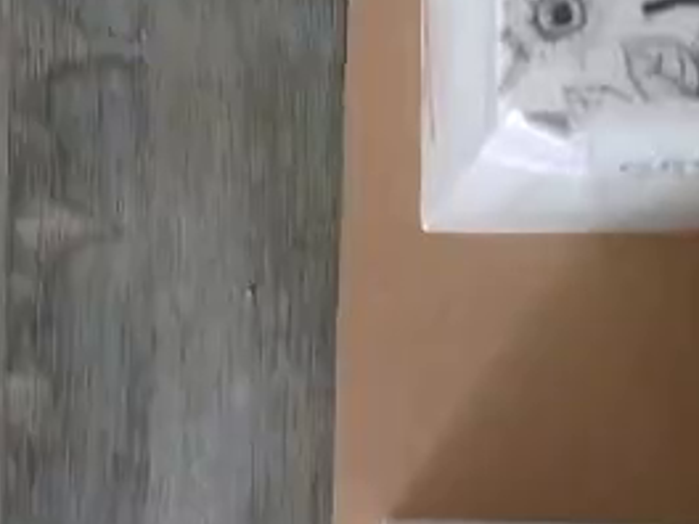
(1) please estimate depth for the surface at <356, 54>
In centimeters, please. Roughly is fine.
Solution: Looks like 38 cm.
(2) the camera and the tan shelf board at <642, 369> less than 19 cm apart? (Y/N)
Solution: N
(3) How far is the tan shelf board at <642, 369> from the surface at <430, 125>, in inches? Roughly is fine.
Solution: My estimate is 3 in.
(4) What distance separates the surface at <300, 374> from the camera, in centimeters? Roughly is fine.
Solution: It's 45 cm away.
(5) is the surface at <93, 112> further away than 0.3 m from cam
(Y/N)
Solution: Y
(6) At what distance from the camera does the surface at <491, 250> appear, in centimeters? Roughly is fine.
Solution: Maybe 38 cm.
